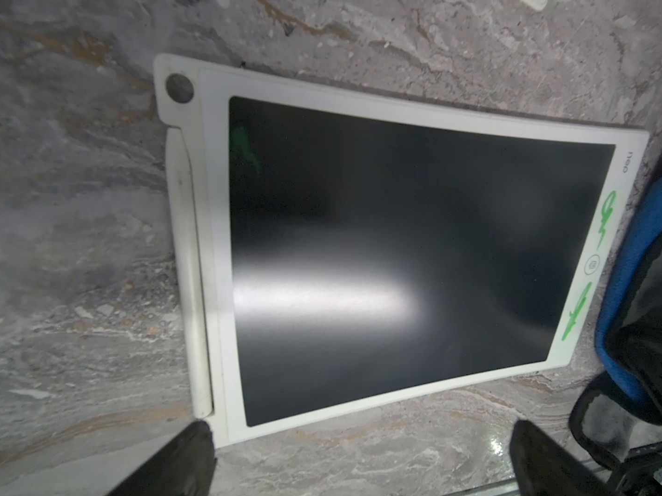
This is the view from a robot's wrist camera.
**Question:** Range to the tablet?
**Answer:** Roughly 154 mm.

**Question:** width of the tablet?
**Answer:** Roughly 156 mm.

